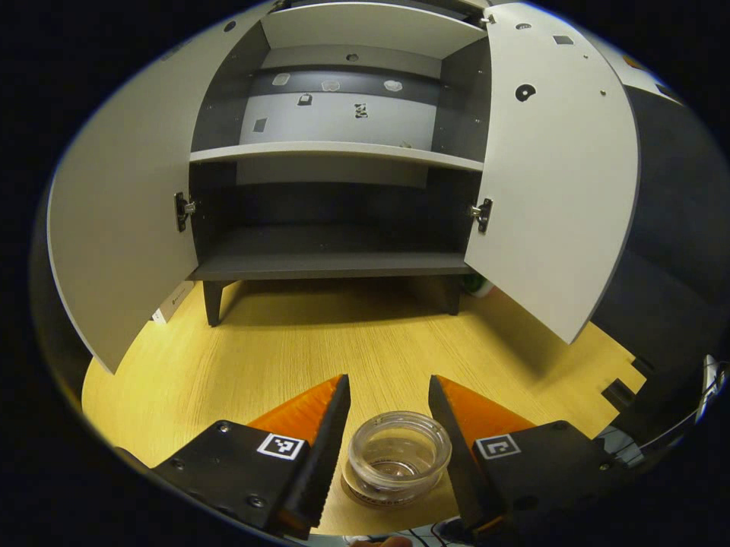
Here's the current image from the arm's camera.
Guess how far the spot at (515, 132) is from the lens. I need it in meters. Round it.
It's 0.23 meters away.

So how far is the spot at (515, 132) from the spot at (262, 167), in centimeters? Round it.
49 centimeters or so.

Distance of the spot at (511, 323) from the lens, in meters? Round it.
The camera is 0.39 meters from the spot at (511, 323).

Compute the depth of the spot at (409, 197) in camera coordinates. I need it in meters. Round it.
Looks like 0.56 meters.

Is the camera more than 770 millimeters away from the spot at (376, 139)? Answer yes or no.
No.

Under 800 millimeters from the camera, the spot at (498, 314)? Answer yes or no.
Yes.

